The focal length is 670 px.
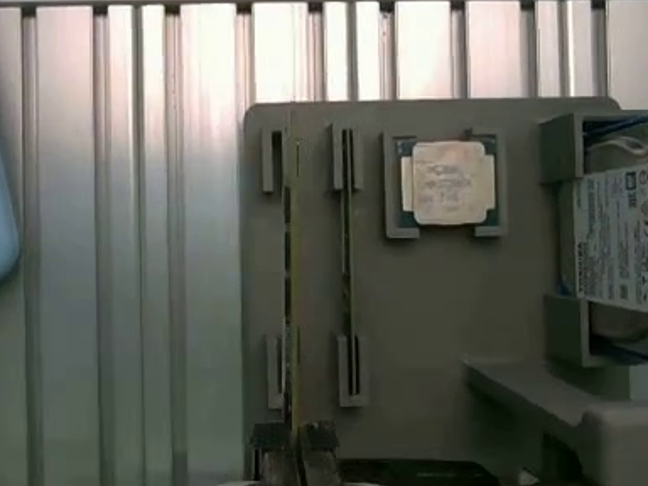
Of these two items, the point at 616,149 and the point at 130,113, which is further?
the point at 130,113

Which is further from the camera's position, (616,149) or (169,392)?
(169,392)

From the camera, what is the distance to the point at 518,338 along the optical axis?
1.229 ft

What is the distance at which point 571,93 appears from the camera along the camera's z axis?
15.18 inches

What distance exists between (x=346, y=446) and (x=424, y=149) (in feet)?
0.54

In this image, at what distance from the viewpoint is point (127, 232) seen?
1.169ft

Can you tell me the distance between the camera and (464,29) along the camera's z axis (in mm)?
381

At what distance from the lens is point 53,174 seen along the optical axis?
351mm

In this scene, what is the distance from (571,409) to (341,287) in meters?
0.13

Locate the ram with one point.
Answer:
(292,286)

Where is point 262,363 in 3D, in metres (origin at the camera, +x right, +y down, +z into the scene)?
(-0.034, 0.065, 0.361)

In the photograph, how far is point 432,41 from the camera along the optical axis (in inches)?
14.81

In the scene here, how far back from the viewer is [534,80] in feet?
1.26

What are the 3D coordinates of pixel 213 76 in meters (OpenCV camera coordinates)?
(-0.061, -0.092, 0.362)

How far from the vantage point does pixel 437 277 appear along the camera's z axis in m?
0.37

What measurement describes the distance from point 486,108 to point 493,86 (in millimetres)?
16

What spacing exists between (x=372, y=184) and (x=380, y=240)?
0.100 ft
